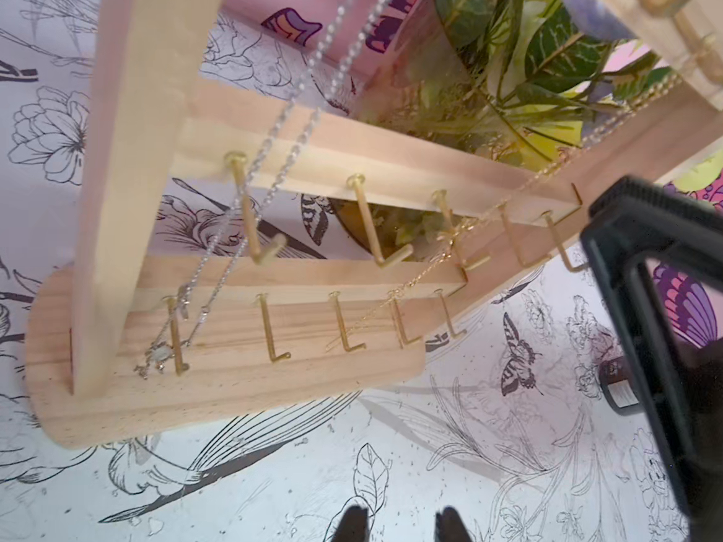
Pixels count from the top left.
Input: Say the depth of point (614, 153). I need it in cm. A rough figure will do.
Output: around 20cm
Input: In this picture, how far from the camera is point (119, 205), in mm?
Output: around 107mm
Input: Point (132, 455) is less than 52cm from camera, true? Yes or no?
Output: yes
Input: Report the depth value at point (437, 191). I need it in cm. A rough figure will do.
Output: around 16cm
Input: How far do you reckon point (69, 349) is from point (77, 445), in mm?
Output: around 44mm
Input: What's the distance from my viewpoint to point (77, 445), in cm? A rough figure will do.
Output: around 21cm
